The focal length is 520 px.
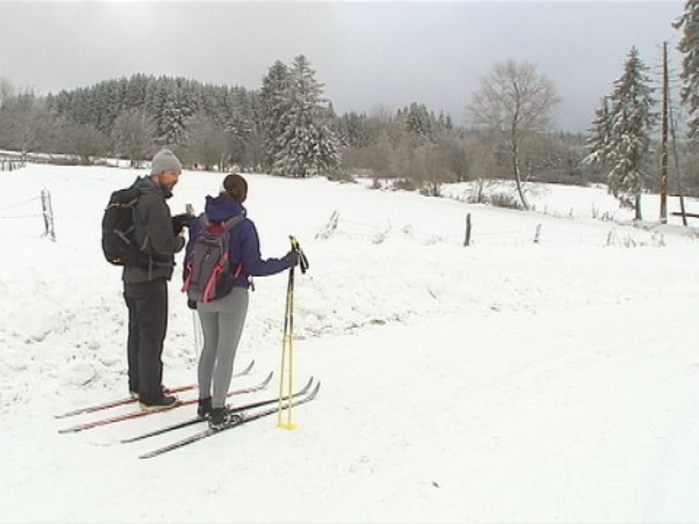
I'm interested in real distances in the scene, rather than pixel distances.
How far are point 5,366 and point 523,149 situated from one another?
4163cm

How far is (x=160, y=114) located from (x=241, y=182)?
238ft

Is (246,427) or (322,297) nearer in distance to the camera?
(246,427)

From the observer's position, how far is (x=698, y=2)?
26720mm

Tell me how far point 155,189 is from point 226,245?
3.02 feet

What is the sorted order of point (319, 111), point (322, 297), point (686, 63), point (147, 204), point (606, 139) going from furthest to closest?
point (319, 111)
point (606, 139)
point (686, 63)
point (322, 297)
point (147, 204)

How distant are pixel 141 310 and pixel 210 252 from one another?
103 centimetres

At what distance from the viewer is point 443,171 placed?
47.0m

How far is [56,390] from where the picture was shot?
206 inches

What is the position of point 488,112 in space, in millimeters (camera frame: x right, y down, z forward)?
(10243, -11099, 40006)

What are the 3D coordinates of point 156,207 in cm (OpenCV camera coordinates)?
(-173, -49, 456)

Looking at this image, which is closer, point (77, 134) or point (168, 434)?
point (168, 434)

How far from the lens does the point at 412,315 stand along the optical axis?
9408 mm

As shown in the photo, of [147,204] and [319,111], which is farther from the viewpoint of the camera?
[319,111]

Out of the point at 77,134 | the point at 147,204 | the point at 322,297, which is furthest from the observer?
the point at 77,134

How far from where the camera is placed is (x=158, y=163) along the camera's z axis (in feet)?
16.0

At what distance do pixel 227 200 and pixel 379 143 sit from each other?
6249cm

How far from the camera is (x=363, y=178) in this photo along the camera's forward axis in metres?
63.0

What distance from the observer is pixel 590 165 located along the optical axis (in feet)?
138

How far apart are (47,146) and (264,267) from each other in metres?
72.6

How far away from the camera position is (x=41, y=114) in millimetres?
61704

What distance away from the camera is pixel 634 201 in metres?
36.8

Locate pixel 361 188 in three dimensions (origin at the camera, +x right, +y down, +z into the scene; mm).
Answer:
(1011, -6430, 46093)
